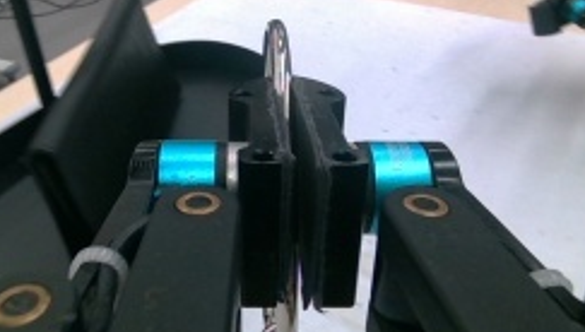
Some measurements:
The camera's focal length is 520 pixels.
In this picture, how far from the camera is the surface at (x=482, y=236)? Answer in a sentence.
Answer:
In this image, the depth of the surface at (x=482, y=236) is roughly 70mm.
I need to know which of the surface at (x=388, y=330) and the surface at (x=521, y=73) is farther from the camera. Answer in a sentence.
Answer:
Of the surface at (x=388, y=330) and the surface at (x=521, y=73), the more remote from the camera is the surface at (x=521, y=73).
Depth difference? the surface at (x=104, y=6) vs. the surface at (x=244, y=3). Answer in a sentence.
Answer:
The surface at (x=104, y=6) is farther from the camera than the surface at (x=244, y=3) by 1523mm.
